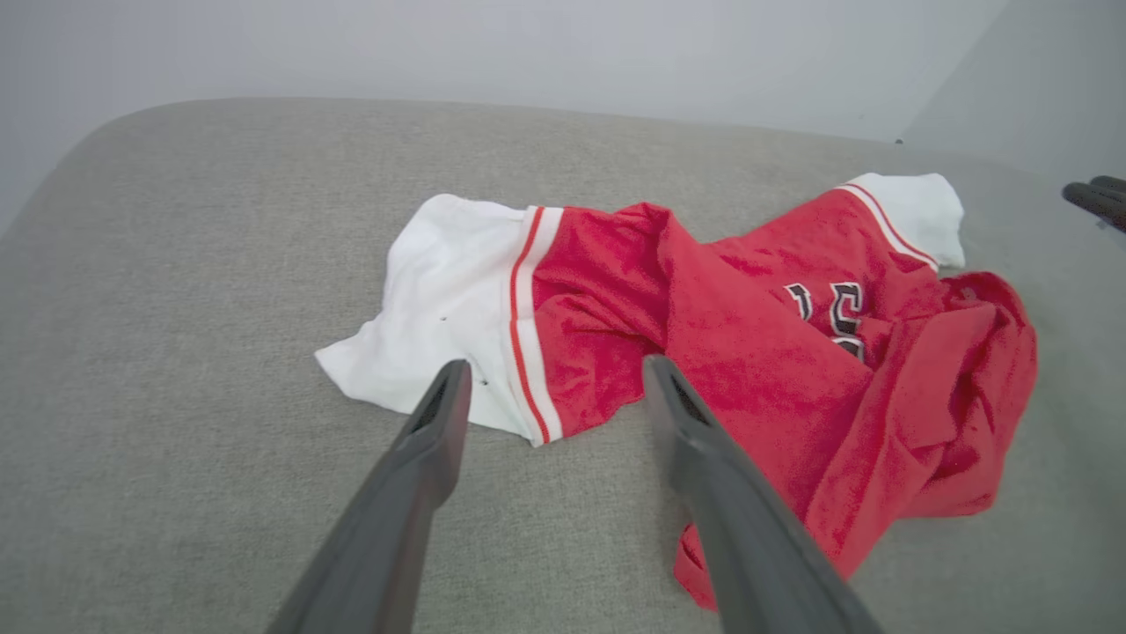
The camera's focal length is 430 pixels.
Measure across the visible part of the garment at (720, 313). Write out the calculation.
Real size ≈ 35.7 cm
Opposite edges: (422, 205), (1017, 421)
Apparent size = sqrt((1017 - 422)^2 + (421 - 205)^2) = 633 px
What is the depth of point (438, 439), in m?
0.077
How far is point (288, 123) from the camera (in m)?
0.340
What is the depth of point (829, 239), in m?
0.282
